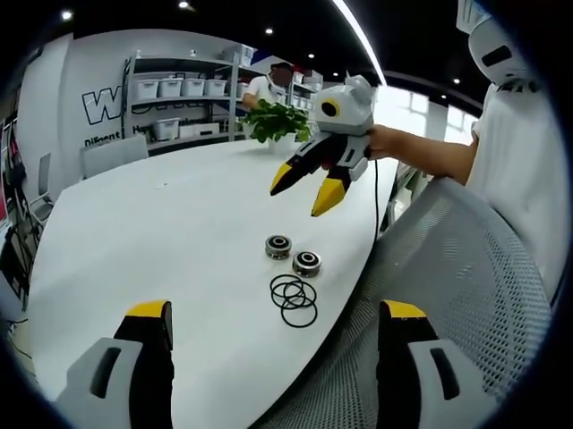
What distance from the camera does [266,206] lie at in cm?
44.1

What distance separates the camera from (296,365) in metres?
0.15

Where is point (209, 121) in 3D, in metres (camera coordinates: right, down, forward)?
(-1.180, -1.557, 2.579)

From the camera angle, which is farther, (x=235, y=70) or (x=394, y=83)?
(x=394, y=83)

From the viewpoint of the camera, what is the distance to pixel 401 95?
12.533ft

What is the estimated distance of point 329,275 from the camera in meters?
0.27

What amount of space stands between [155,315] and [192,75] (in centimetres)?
316.9

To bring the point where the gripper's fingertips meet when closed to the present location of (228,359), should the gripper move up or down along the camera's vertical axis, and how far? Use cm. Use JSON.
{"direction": "down", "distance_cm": 8.4}

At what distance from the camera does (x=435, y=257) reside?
175 millimetres

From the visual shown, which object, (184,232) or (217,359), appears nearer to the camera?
(217,359)

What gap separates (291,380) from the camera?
133 mm

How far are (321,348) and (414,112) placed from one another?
20.057 ft

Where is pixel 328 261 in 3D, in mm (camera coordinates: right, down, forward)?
(72, 69, 294)

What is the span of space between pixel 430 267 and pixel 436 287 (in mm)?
36

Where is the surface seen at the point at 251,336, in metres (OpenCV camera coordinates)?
(-0.035, 0.128, 0.175)

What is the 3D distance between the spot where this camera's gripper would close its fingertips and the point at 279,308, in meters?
0.11

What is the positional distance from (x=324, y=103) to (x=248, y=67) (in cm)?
300.8

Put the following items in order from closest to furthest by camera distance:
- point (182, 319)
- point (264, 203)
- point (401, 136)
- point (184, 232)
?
point (182, 319), point (401, 136), point (184, 232), point (264, 203)

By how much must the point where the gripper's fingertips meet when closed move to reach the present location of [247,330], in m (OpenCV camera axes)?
(-0.043, 0.065, 0.066)

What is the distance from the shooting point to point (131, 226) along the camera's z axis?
0.32 metres

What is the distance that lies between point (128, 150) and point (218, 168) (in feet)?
2.43

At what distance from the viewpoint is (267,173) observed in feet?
2.19

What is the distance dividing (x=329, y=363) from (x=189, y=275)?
0.22m

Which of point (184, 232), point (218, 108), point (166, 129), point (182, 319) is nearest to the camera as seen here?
point (182, 319)

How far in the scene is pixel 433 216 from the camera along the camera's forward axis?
8.86 inches

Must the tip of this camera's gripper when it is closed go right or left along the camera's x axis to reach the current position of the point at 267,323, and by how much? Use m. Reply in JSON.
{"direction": "left", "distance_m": 0.021}

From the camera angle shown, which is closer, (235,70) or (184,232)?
(184,232)
